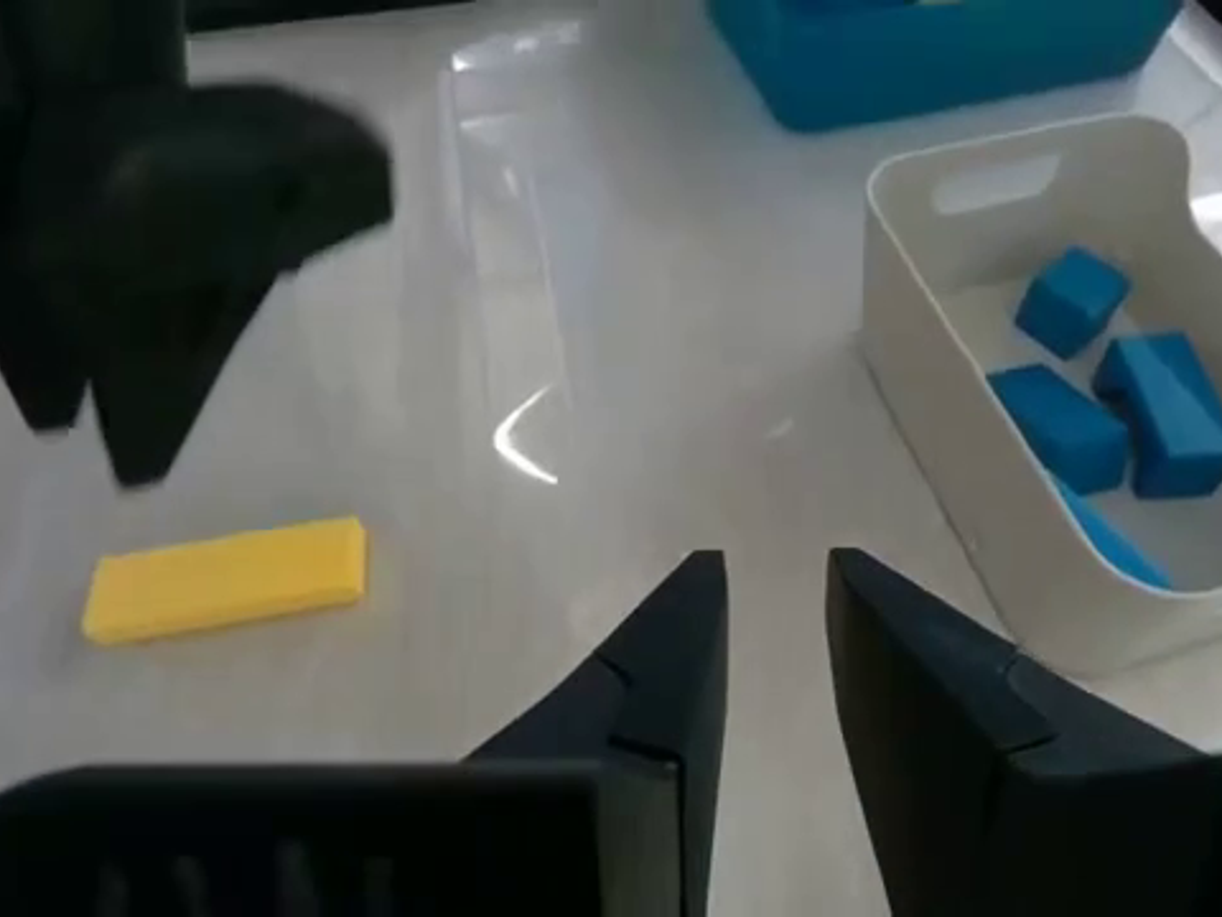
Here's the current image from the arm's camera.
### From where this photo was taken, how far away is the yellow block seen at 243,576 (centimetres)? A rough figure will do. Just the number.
28

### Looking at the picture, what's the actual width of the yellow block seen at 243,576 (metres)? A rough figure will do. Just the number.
0.03

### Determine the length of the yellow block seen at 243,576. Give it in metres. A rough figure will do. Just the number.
0.09

